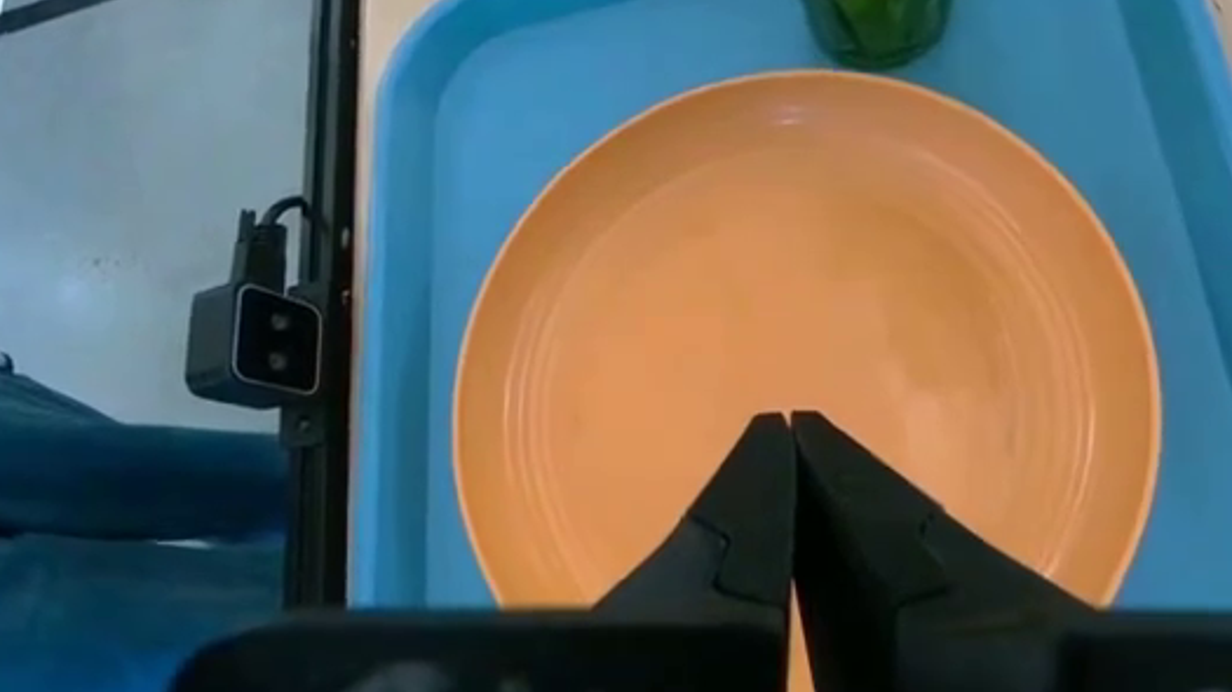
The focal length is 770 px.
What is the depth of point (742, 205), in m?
0.321
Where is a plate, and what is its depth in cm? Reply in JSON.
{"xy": [810, 245], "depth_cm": 31.0}
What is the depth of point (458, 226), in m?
0.365
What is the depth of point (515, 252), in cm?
32.1
